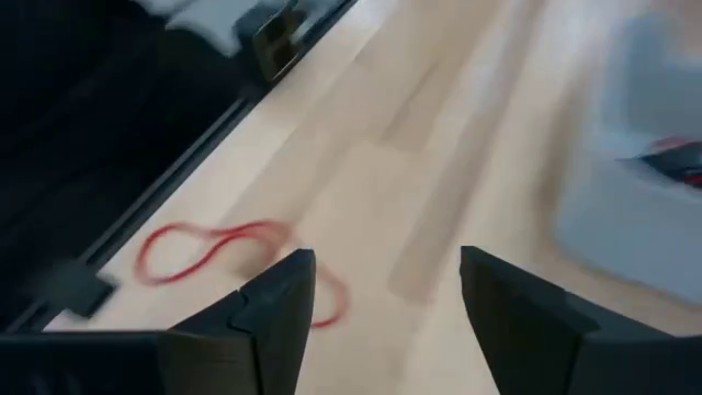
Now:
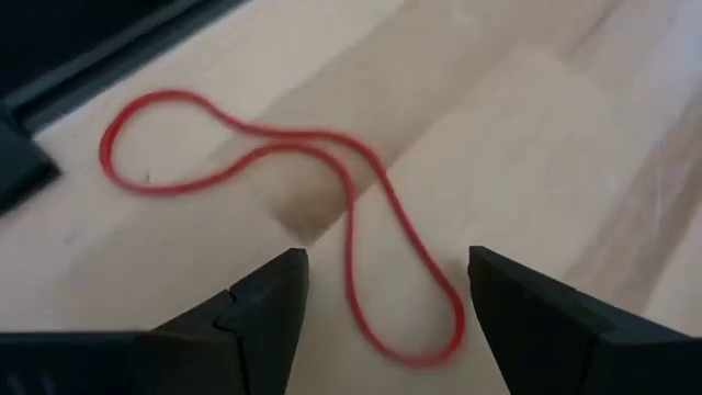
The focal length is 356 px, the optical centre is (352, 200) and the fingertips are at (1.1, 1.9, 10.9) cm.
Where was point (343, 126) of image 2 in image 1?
[265, 216]
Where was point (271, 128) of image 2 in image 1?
[225, 230]
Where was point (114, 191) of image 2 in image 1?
[145, 288]
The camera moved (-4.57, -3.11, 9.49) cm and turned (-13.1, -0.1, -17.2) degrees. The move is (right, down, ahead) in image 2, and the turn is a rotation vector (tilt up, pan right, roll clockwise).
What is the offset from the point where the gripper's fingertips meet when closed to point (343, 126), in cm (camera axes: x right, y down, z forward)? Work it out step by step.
Same point in image 1: (265, 216)
Lens distortion: small
Corrected for the turn = (265, 216) rotated by (13.1, 0.1, 17.2) degrees = (275, 108)
Parallax in x = 275 - 343 = -68 px
Pixels from centre = 275 - 352 = -77 px
Depth = (focal length × move right - pixels from centre × move ahead) / parallax = (356 × (-4.57) - (-77) × 9.49) / (-68) = (-1626.92 - (-730.73)) / (-68) = -896.19 / (-68) = 13.2 cm
Right of the camera = (x - centre x) × depth / focal length = (343 - 352) × 13.2 / 356 = -0.3 cm
Down from the camera = (y - centre y) × depth / focal length = (126 - 200) × 13.2 / 356 = -2.7 cm
From the fingertips = (right, down, depth) - fingertips = (-0.3, -2.7, 13.2) - (1.1, 1.9, 10.9) = (-1.4, -4.6, 2.3) cm
Between the fingers? no
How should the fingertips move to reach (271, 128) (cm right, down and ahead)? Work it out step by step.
Same point in image 1: (225, 230)
Lens distortion: small
Corrected for the turn = (225, 230) rotated by (13.1, 0.1, 17.2) degrees = (232, 110)
Parallax in x = 232 - 271 = -39 px
Pixels from centre = 232 - 352 = -120 px
Depth = (focal length × move right - pixels from centre × move ahead) / parallax = (356 × (-4.57) - (-120) × 9.49) / (-39) = (-1626.92 - (-1138.8)) / (-39) = -488.12 / (-39) = 12.5 cm
Right of the camera = (x - centre x) × depth / focal length = (271 - 352) × 12.5 / 356 = -2.8 cm
Down from the camera = (y - centre y) × depth / focal length = (128 - 200) × 12.5 / 356 = -2.5 cm
From the fingertips = (right, down, depth) - fingertips = (-2.8, -2.5, 12.5) - (1.1, 1.9, 10.9) = (-3.9, -4.4, 1.6) cm
Between the fingers? no
